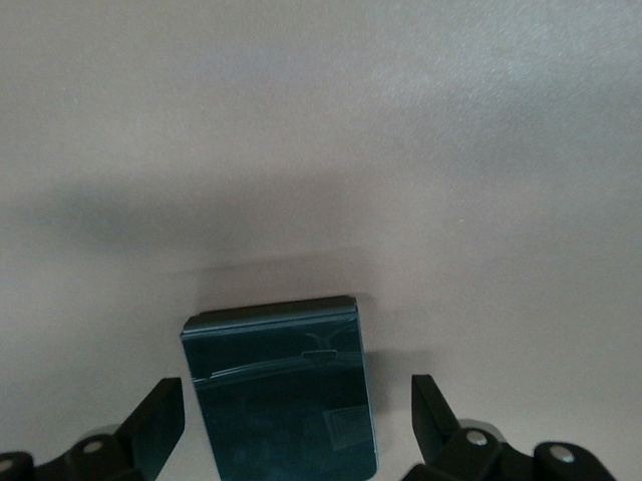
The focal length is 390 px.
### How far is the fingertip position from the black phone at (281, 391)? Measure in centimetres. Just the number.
1.4

